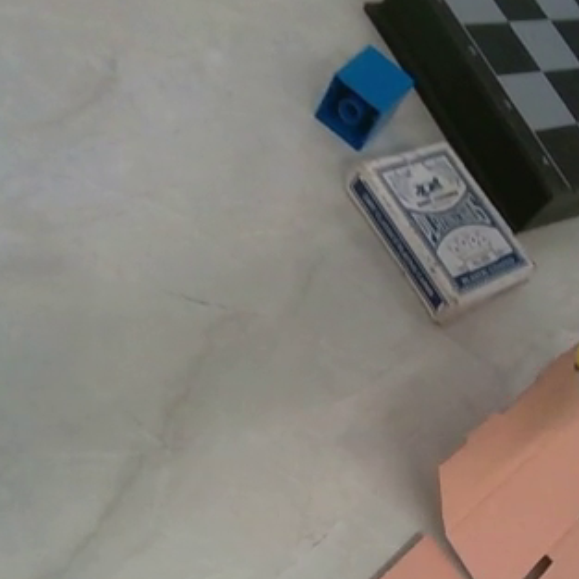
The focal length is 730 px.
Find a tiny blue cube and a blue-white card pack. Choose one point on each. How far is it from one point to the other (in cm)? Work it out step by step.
Tiny blue cube: at (361, 95), depth ≈ 37.2 cm
Blue-white card pack: at (437, 226), depth ≈ 37.1 cm
Offset across the image ≈ 7.8 cm
Depth offset = 37.2 - 37.1 = 0.1 cm
Straight-line distance = sqrt(offset across the image^2 + depth offset^2) = sqrt(7.8^2 + 0.1^2) = 7.8 cm
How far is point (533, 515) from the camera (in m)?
0.341
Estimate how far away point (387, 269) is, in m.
0.371
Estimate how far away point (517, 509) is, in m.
0.338
